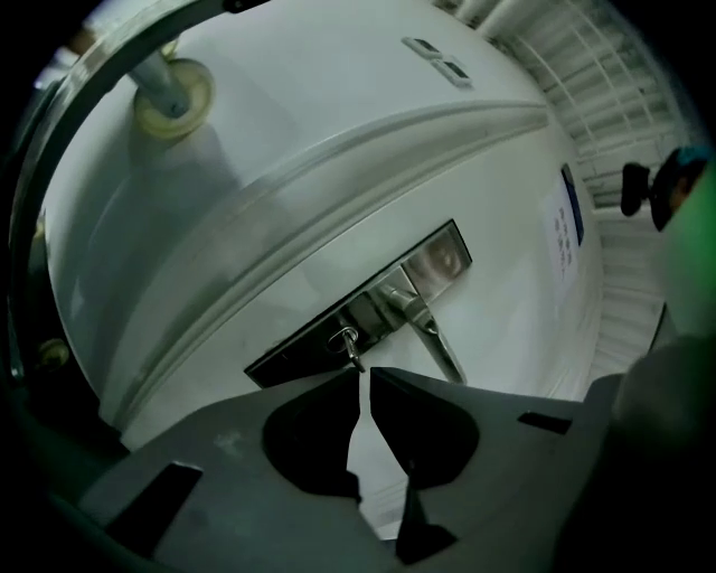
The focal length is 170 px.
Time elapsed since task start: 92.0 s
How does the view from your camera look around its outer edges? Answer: The edges are dark and the view is strongly curved by a fisheye-style lens.
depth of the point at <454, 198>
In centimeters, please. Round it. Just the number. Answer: 20
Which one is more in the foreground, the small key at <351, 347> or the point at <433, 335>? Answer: point at <433, 335>
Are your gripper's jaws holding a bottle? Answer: No, they aren't.
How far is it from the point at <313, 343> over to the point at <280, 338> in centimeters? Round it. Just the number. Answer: 4
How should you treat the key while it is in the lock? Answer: Turn it gently without bending it.
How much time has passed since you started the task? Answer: 92.0 seconds have passed since the task started.
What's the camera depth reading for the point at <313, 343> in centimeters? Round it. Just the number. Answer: 17
